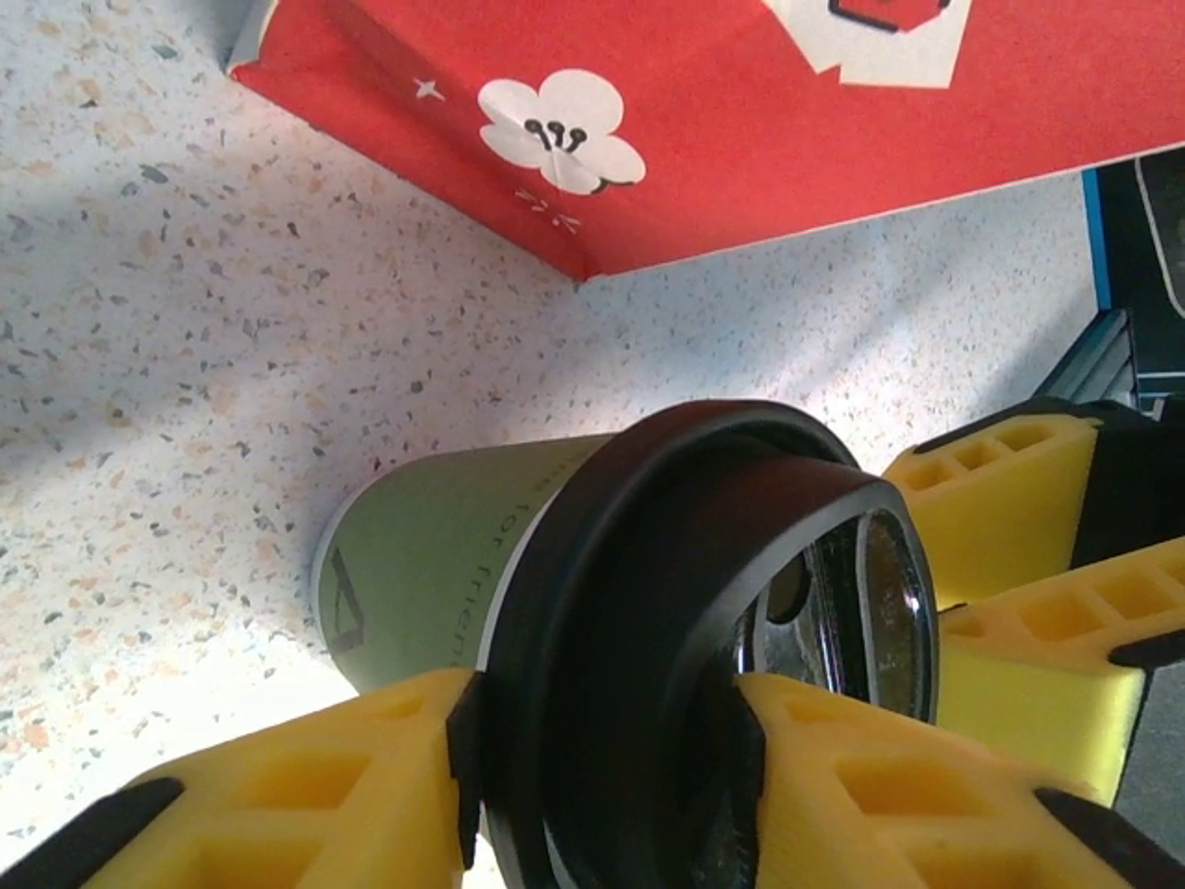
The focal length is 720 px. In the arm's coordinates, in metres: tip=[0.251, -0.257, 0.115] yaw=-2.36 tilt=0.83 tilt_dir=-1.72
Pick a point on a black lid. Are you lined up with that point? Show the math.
Black lid: pixel (639, 593)
Going straight down, the gripper lands at: (602, 708)
Error right in the picture ≈ -0.001 m
Error up in the picture ≈ 0.016 m
Picture right, in the arm's axes = (cos(yaw), sin(yaw)) = (cos(-2.36), sin(-2.36)) = (-0.710, -0.704)
Picture up, in the arm's axes = (-sin(yaw), cos(yaw)) = (0.704, -0.710)
Move = error right × picture right + error up × picture up = -0.001 × (-0.710, -0.704) + 0.016 × (0.704, -0.710) = (0.012, -0.011) m
Target = tip + move = (0.251, -0.257) + (0.012, -0.011) = (0.263, -0.268) m
Length of the move = √(0.012² + (-0.011)²) = 0.016 m
Lined up (within 0.02 m)? 0.016 < 0.02, so yes
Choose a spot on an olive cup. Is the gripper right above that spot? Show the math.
Olive cup: pixel (436, 556)
Going straight down, the gripper lands at: (602, 708)
Error right in the picture ≈ -0.003 m
Error up in the picture ≈ 0.014 m
Picture right, in the arm's axes = (cos(yaw), sin(yaw)) = (cos(-2.36), sin(-2.36)) = (-0.710, -0.704)
Picture up, in the arm's axes = (-sin(yaw), cos(yaw)) = (0.704, -0.710)
Move = error right × picture right + error up × picture up = -0.003 × (-0.710, -0.704) + 0.014 × (0.704, -0.710) = (0.012, -0.008) m
Target = tip + move = (0.251, -0.257) + (0.012, -0.008) = (0.263, -0.265) m
Length of the move = √(0.012² + (-0.008)²) = 0.014 m
Lined up (within 0.02 m)? 0.014 < 0.02, so yes
